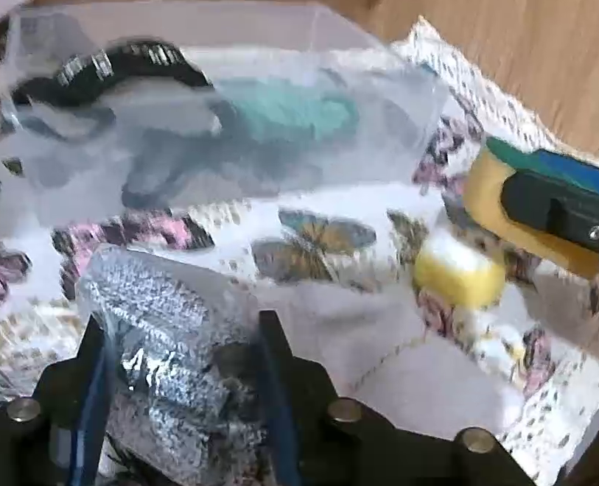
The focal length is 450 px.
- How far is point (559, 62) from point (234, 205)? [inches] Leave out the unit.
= 13.9
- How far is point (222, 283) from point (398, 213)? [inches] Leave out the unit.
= 7.2
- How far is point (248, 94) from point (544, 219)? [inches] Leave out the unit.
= 5.5
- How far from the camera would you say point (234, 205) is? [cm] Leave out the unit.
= 25.1
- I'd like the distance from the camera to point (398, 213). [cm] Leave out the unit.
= 28.4
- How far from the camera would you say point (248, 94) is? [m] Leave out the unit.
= 0.204
